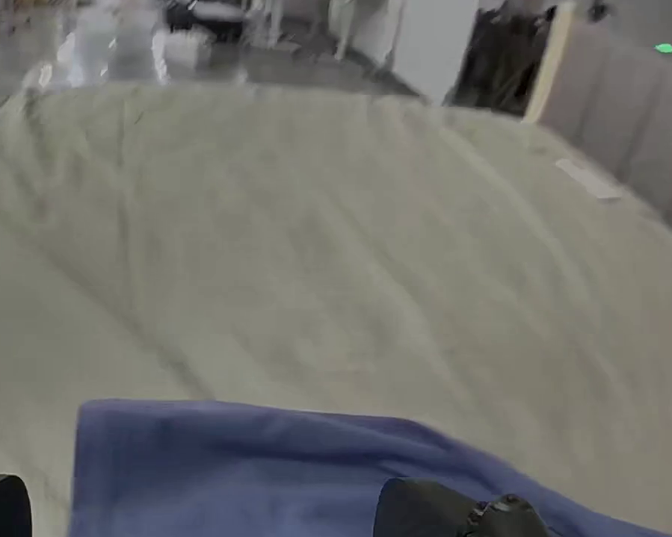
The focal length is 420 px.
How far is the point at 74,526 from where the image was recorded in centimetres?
13.7

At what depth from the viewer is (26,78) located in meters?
1.977

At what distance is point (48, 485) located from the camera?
14.8cm

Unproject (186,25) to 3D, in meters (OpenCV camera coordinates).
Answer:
(-1.123, -2.093, 3.077)

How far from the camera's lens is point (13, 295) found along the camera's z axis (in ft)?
0.740

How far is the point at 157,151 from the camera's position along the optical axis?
1.402ft

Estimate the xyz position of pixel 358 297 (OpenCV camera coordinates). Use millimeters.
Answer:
(17, 21, 318)

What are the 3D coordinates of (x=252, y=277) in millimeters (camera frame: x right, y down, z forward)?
(-60, 6, 303)

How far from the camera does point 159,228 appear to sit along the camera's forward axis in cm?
32.2

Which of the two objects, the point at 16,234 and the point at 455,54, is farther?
the point at 455,54

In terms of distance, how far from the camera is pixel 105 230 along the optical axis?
0.992 feet

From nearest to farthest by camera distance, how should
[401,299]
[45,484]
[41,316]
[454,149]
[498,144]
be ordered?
[45,484]
[41,316]
[401,299]
[454,149]
[498,144]

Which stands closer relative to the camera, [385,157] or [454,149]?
[385,157]

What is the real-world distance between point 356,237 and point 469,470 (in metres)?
0.224

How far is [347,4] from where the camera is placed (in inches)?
146.25

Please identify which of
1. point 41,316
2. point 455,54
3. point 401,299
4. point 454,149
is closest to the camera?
point 41,316

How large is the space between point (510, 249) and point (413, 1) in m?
3.239

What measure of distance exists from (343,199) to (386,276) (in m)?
0.116

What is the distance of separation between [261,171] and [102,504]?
0.358 metres

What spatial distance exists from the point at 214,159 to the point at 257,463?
0.341m

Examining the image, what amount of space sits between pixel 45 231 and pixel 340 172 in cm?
31.6

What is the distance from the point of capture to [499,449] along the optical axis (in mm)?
245

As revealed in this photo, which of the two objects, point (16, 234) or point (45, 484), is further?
point (16, 234)
